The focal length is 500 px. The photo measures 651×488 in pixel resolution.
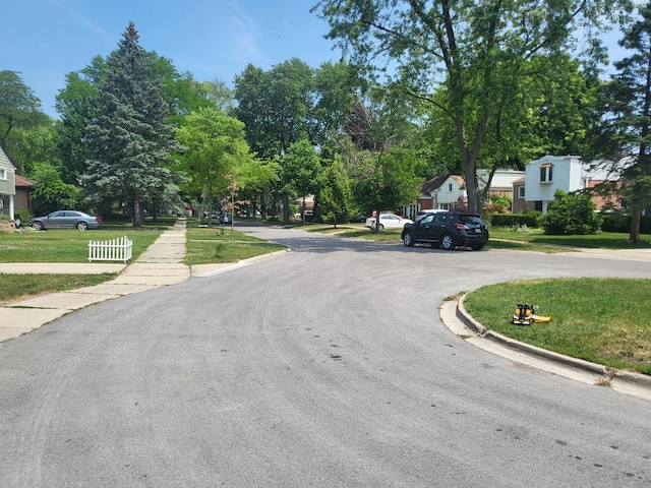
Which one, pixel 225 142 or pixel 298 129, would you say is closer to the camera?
pixel 225 142

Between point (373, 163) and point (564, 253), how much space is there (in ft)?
51.7

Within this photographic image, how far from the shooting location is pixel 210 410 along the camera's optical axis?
4547mm

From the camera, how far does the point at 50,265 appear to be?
14.7 m

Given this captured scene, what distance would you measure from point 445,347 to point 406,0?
22777 mm

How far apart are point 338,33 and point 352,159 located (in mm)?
16160

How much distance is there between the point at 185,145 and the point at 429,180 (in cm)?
3836

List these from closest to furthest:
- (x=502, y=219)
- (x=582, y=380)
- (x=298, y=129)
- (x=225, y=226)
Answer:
(x=582, y=380)
(x=502, y=219)
(x=225, y=226)
(x=298, y=129)

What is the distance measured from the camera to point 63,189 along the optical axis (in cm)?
4506

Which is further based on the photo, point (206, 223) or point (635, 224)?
point (206, 223)

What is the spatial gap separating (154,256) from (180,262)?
7.20 feet

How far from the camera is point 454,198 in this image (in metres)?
59.3

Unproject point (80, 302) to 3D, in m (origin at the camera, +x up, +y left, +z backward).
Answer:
(-1.14, 4.75, -9.78)

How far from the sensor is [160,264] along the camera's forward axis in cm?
1588

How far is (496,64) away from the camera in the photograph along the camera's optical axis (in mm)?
22297

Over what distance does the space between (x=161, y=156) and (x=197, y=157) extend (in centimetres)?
511

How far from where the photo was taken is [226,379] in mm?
5379

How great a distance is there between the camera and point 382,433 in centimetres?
410

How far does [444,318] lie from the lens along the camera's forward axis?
8.70 m

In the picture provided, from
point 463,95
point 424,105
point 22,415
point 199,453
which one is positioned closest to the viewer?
point 199,453

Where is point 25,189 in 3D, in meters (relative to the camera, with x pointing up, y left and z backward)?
(5.17, 28.48, -47.88)

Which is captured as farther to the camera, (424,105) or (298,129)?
(298,129)

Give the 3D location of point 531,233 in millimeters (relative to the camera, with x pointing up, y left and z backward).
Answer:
(756, -14585, -35656)
